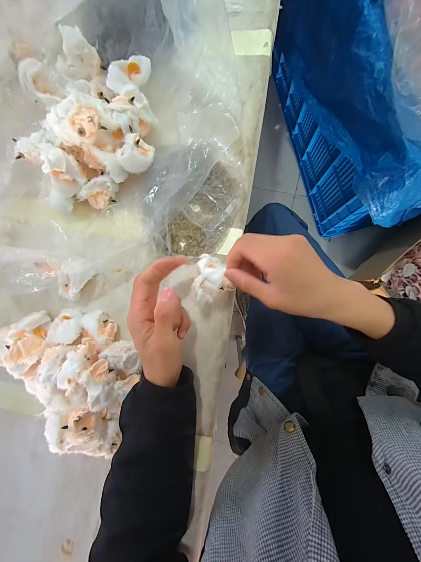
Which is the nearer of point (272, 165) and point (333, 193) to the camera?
point (333, 193)

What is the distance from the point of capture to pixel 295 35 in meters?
0.73

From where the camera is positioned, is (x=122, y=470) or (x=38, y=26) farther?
(x=38, y=26)

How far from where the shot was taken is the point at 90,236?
0.37m

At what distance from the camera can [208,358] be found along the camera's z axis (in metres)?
0.31

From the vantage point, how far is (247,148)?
1.087 ft

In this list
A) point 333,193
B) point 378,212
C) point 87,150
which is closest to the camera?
point 87,150

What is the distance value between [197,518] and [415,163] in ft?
2.55

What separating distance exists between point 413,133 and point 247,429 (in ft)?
2.34

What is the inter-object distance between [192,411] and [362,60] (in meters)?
0.84

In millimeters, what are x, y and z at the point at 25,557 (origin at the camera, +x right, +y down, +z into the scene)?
(-289, 431, 336)

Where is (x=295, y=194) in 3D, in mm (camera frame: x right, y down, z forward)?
(397, -403, 1009)

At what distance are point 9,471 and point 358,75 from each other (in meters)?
1.09

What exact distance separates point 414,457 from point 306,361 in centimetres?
17.5

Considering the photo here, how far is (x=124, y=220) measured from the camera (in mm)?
316

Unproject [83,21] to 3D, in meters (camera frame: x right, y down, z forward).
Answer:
(-0.191, -0.389, 0.324)

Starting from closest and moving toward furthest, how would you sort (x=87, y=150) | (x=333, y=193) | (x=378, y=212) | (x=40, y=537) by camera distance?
1. (x=87, y=150)
2. (x=40, y=537)
3. (x=378, y=212)
4. (x=333, y=193)

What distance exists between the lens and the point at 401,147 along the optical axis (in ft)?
1.61

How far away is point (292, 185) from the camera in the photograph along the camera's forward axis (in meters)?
1.01

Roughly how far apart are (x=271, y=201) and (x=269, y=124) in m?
0.38

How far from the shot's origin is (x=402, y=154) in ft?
1.61

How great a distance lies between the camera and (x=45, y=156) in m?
0.28
